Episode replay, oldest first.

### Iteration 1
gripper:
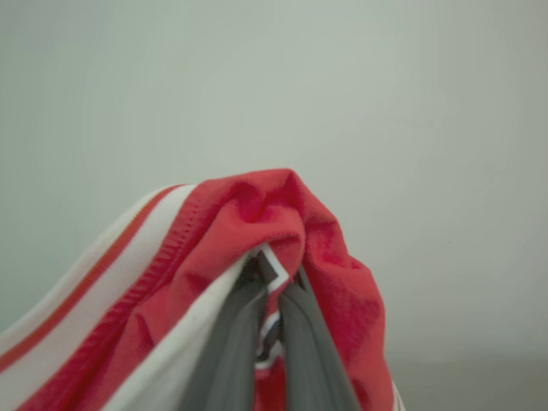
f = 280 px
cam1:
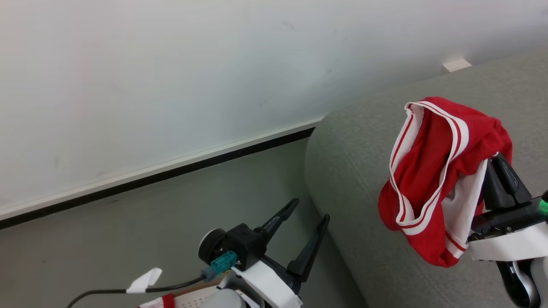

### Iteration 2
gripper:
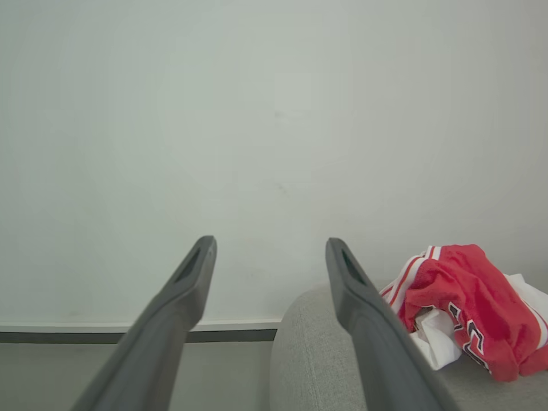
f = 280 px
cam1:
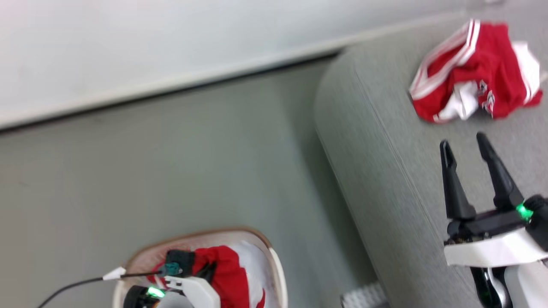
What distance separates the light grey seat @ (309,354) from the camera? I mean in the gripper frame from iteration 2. 33.0 cm.
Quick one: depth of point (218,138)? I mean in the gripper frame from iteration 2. 59.2 cm.
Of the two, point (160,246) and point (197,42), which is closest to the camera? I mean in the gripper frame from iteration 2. Point (197,42).
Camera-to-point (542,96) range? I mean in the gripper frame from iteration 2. 57.5 cm.
